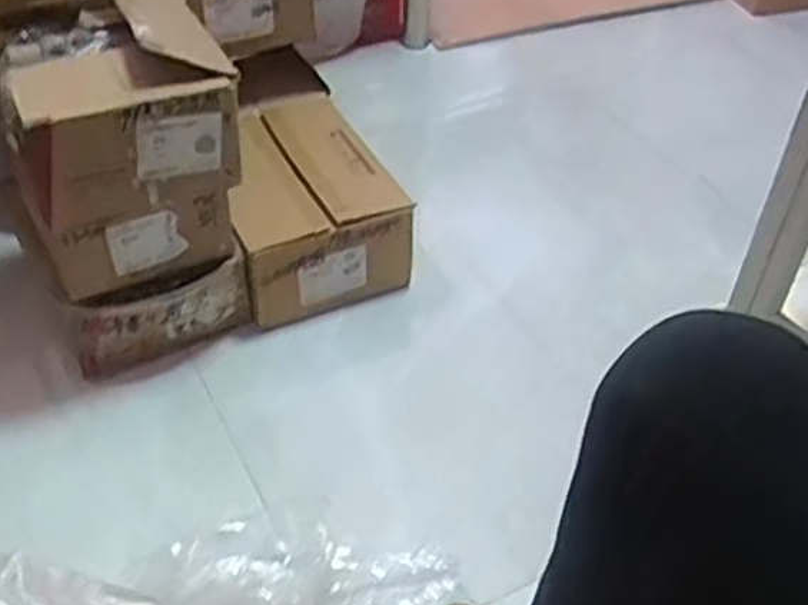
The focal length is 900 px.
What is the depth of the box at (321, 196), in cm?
126.0
